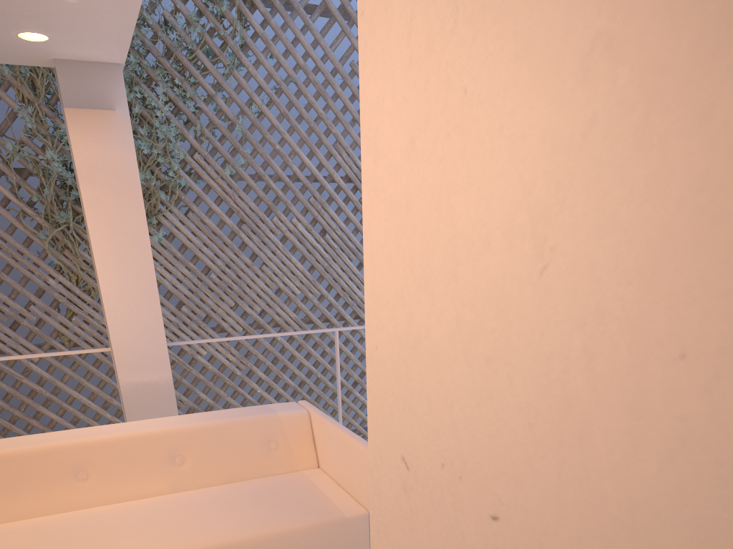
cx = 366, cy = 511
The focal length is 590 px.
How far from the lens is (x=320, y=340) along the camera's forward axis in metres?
3.66

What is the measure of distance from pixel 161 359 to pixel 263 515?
72cm

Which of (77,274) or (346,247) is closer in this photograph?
(77,274)

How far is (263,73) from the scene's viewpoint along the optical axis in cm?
410

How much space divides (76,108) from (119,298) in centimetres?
44

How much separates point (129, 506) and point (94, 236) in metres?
0.75

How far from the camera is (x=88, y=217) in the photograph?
60.0 inches

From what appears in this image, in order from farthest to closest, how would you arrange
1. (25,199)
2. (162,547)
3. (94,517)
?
(25,199) → (94,517) → (162,547)

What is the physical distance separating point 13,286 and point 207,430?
6.56 ft

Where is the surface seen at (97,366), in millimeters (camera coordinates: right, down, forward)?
(-1428, -770, 3129)

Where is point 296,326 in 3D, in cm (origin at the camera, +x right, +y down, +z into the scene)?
(-42, -112, 355)

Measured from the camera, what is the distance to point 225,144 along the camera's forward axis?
417 cm

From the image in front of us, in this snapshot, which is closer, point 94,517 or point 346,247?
point 94,517

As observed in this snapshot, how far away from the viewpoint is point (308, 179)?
3.35 m

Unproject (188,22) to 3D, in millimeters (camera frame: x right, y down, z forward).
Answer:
(-850, -2336, 2813)

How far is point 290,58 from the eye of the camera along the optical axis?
4133 millimetres

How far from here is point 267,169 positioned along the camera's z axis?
433cm

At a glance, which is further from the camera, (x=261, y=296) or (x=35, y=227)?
(x=261, y=296)

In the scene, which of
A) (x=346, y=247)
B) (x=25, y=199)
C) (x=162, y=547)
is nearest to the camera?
(x=162, y=547)

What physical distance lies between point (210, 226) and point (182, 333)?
0.57 meters

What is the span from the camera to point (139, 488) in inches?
56.2

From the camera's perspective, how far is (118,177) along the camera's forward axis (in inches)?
59.7

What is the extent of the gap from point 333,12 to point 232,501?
121 inches
